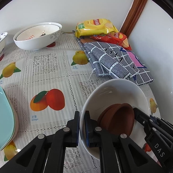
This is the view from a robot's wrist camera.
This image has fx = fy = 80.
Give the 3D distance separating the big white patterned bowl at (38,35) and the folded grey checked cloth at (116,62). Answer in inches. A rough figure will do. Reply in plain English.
The vector from the big white patterned bowl at (38,35) to the folded grey checked cloth at (116,62) has a length of 14 in.

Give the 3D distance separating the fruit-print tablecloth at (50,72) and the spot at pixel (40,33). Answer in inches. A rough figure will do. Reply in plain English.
The vector from the fruit-print tablecloth at (50,72) to the spot at pixel (40,33) has a length of 10 in.

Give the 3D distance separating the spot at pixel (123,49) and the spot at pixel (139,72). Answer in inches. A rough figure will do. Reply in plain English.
The vector from the spot at pixel (123,49) to the spot at pixel (139,72) has a length of 4 in.

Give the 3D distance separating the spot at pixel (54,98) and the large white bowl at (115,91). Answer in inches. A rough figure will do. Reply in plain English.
The vector from the spot at pixel (54,98) to the large white bowl at (115,91) has a length of 5 in.

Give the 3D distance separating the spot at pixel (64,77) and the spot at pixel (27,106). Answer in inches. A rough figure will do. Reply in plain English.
The vector from the spot at pixel (64,77) to the spot at pixel (27,106) has a length of 5 in.

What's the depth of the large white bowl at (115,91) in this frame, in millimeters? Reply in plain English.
In this image, the depth of the large white bowl at (115,91) is roughly 128 mm.

